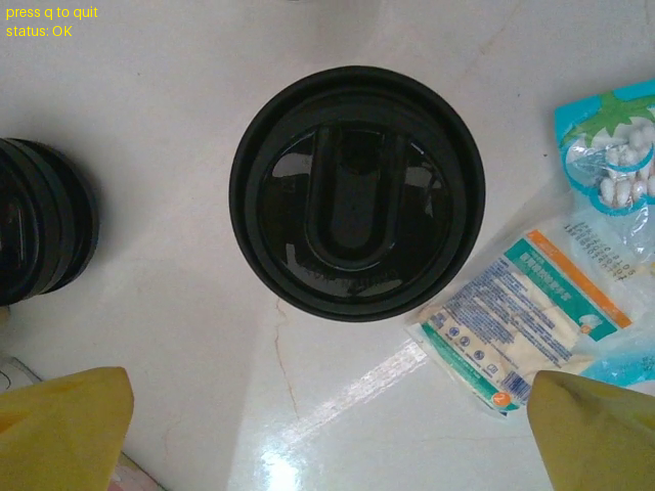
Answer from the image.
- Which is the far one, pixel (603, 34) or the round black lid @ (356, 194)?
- Pixel (603, 34) is further.
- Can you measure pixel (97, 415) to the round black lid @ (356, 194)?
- About 8.6 centimetres.
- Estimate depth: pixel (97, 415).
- It's 8.2 centimetres away.
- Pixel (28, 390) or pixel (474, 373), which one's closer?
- I'd say pixel (28, 390).
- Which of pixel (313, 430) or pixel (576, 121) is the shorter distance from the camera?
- It's pixel (576, 121).
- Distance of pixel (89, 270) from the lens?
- About 25.9 centimetres.
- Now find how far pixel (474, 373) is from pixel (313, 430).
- It comes to 11.9 centimetres.
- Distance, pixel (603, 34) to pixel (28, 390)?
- It's about 26.4 centimetres.
